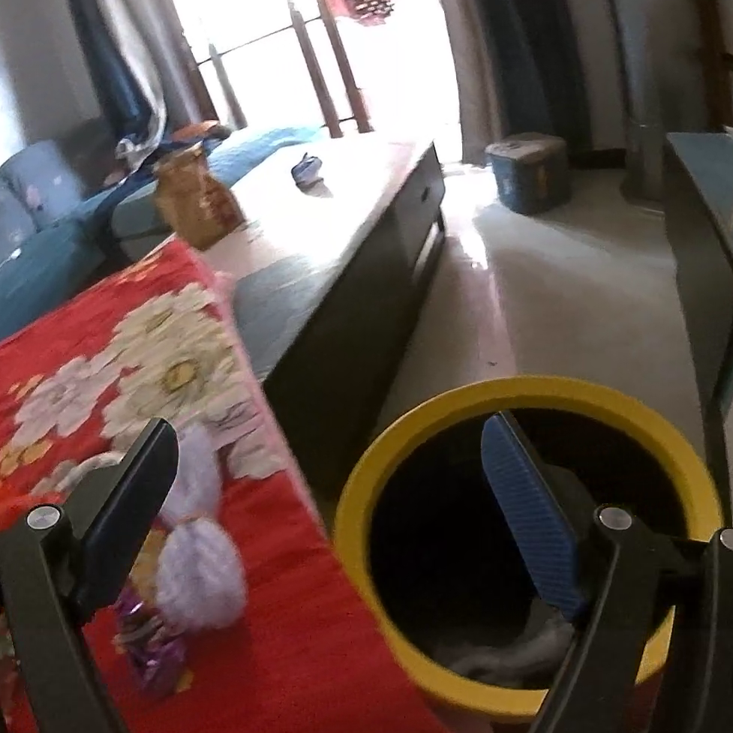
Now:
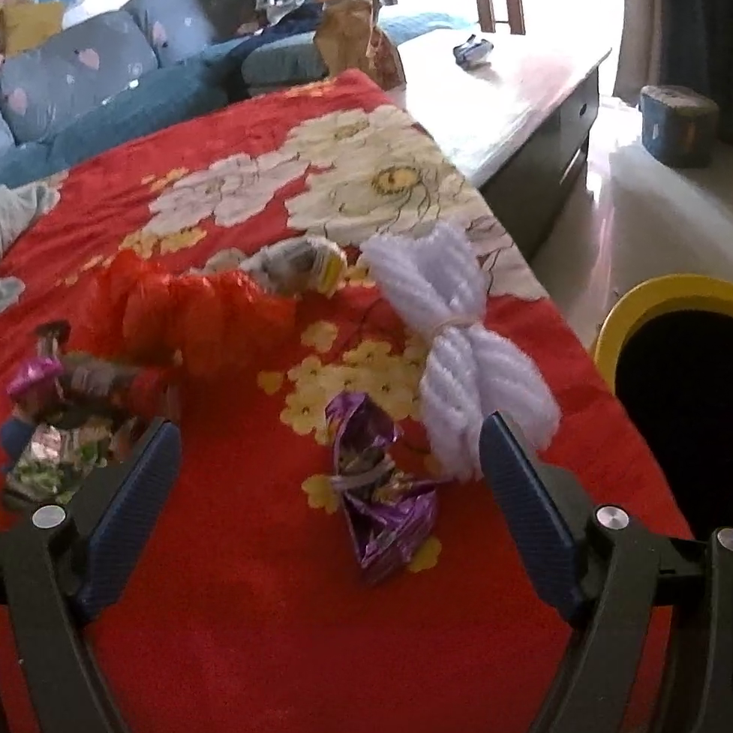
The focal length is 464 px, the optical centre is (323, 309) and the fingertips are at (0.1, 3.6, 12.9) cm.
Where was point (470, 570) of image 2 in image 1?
[210, 690]
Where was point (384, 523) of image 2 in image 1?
[148, 663]
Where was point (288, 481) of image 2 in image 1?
[103, 638]
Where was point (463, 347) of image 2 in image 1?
[182, 541]
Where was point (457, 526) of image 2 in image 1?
[204, 660]
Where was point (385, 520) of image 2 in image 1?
[148, 661]
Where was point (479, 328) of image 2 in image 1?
[201, 520]
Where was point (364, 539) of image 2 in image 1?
[142, 674]
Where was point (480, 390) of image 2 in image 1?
[187, 576]
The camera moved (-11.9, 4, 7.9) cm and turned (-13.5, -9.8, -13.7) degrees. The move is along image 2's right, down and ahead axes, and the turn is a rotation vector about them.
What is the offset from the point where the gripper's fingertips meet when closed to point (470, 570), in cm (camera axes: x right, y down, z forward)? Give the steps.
Match in image 1: (210, 690)
Lens distortion: too large to triangulate
Depth ≈ 14.5 cm
Right of the camera ≈ 5.4 cm
Down from the camera ≈ 9.6 cm
From the fingertips = (right, down, depth) - fingertips = (5.4, 9.6, 14.5) - (0.1, 3.6, 12.9) = (5.3, 6.0, 1.6) cm
Between the fingers? no
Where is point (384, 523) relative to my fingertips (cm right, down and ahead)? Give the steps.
Match in image 1: (148, 663)
Lens distortion: too large to triangulate
Depth ≈ 15.8 cm
Right of the camera ≈ 2.3 cm
Down from the camera ≈ 7.9 cm
From the fingertips = (right, down, depth) - fingertips = (2.3, 7.9, 15.8) - (0.1, 3.6, 12.9) = (2.2, 4.3, 2.9) cm
Between the fingers? no
